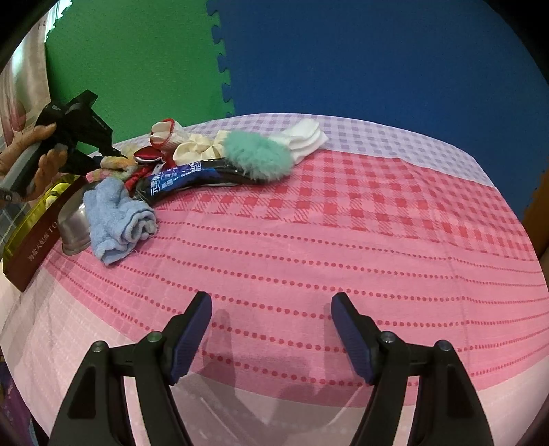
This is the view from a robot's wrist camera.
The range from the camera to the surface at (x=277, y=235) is 18.1 cm.
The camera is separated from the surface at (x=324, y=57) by 29.8 cm.
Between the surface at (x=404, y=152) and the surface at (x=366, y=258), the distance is 26.7 cm.
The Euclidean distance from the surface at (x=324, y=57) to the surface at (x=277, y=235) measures 38.1 cm.
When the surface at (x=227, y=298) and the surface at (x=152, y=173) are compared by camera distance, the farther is the surface at (x=152, y=173).
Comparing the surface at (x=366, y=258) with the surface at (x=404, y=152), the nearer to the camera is the surface at (x=366, y=258).
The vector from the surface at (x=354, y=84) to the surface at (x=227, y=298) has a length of 44.4 cm.
